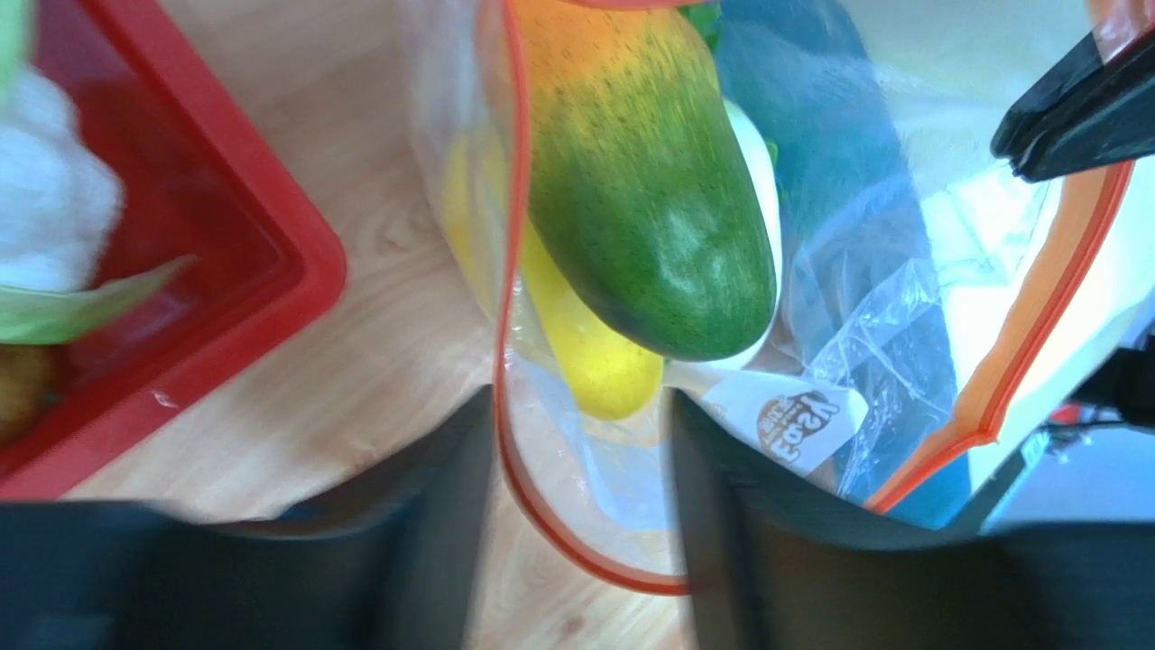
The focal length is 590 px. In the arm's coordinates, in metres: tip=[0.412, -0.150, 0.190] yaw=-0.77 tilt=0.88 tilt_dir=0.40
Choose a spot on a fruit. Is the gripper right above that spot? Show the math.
Fruit: pixel (643, 199)
Going straight down, the gripper lands at: (441, 339)
Error right in the image ~ 0.016 m
Error up in the image ~ 0.052 m
Image right, in the arm's axes = (cos(yaw), sin(yaw)) = (cos(-0.77), sin(-0.77)) = (0.718, -0.696)
Image up, in the arm's axes = (-sin(yaw), cos(yaw)) = (0.696, 0.718)
Move = error right * image right + error up * image up = 0.016 * (0.718, -0.696) + 0.052 * (0.696, 0.718) = (0.048, 0.026) m
New position = tip + move = (0.412, -0.150) + (0.048, 0.026) = (0.460, -0.124) m
Distance to move = sqrt(0.048**2 + 0.026**2) = 0.055 m
Lined up (within 0.02 m)? 0.055 >= 0.02, so no
